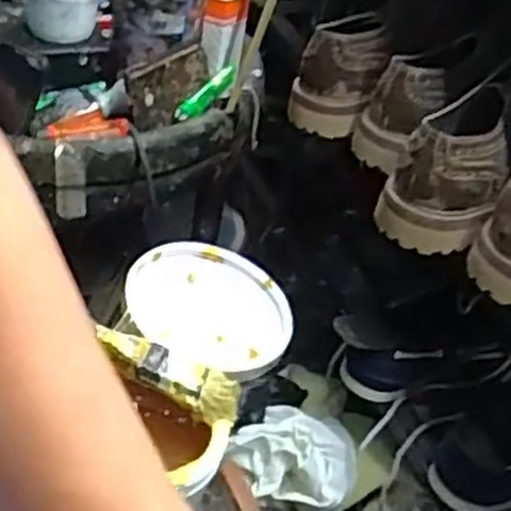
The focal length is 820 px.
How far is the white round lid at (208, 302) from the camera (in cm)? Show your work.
Edge pixels: (129, 268), (290, 340)
Actual size ≈ 11.5 cm
Apparent size = √((290 - 129)² + (340 - 268)²) = 176 px
Depth = focal length × actual size / apparent size = 820 × 11.5 / 176 = 53.6 cm
